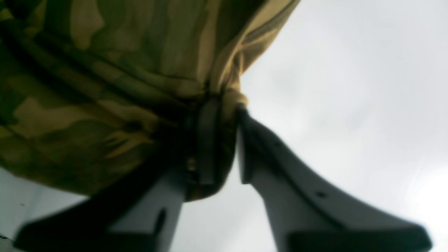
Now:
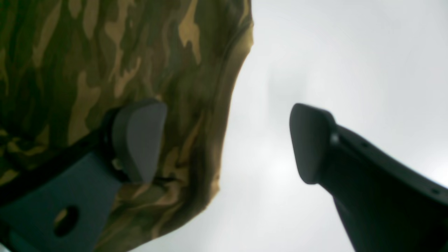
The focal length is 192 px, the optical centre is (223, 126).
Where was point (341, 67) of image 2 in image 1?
out of view
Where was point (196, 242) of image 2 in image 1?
[216, 205]
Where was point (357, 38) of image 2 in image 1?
out of view
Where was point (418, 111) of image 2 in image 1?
out of view
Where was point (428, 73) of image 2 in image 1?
out of view
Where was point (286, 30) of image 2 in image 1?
out of view
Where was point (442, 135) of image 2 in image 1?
out of view
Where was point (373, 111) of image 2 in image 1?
out of view
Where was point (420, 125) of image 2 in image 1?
out of view
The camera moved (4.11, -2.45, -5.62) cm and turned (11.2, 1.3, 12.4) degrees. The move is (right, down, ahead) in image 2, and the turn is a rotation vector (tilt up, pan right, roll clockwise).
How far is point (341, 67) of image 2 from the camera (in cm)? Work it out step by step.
Same point in image 1: out of view, so can't triangulate
Depth ≈ 24.7 cm
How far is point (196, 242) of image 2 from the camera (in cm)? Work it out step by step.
Same point in image 1: (216, 205)
Lens distortion: small
With the camera's turn undone = (216, 205) rotated by (-11.2, -1.3, -12.4) degrees = (234, 253)
Disparity in x = 234 - 196 = 38 px
Pixels from centre = 234 - 223 = 11 px
Depth = (focal length * move right - pixels from centre * move ahead) / disparity = (192 * 4.11 - 11 * (-5.62)) / 38 = (789.12 - (-61.82)) / 38 = 850.94 / 38 = 22.4 cm
